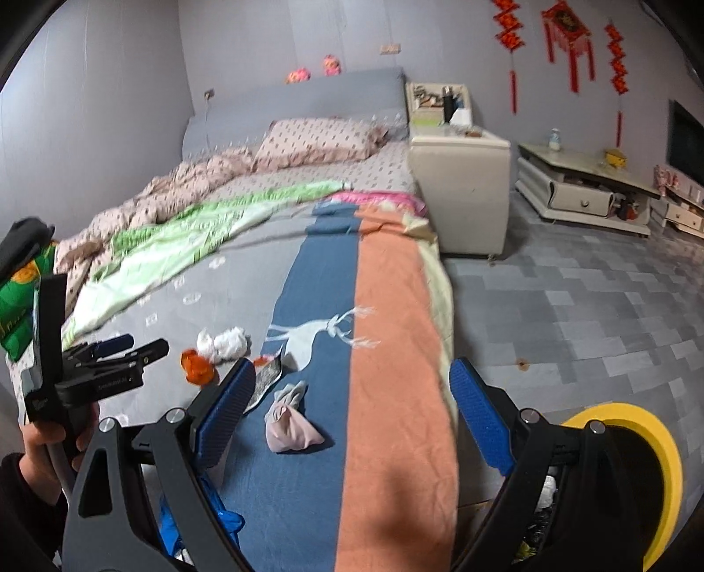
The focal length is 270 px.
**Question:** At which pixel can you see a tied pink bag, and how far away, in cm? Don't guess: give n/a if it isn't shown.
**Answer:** (288, 429), 22 cm

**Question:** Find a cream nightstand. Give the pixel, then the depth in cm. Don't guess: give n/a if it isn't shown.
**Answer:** (462, 176), 102 cm

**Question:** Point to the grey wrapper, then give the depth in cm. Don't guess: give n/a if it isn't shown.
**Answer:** (269, 379), 30 cm

